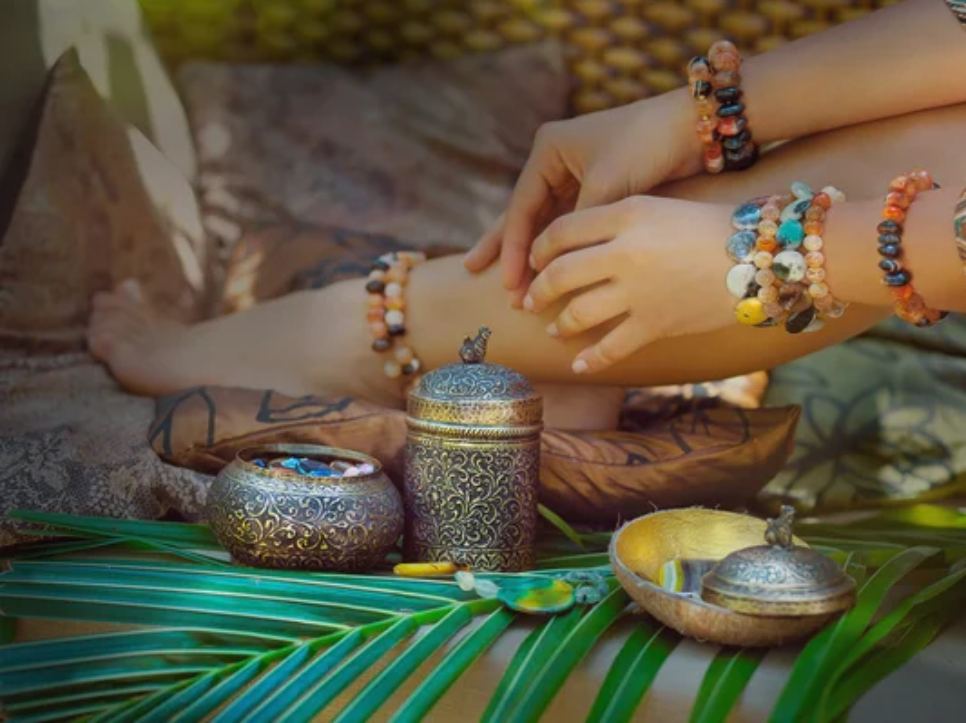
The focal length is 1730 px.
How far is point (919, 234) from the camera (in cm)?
87.8
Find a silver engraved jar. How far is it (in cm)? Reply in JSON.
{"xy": [472, 464], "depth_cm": 93.1}
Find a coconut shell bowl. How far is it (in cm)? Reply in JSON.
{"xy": [729, 577], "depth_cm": 81.0}
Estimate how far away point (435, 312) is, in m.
1.092
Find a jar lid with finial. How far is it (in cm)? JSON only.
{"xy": [780, 577], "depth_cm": 80.2}
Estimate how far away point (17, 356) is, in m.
1.197
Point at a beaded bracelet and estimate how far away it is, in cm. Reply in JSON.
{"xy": [894, 249], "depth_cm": 87.9}
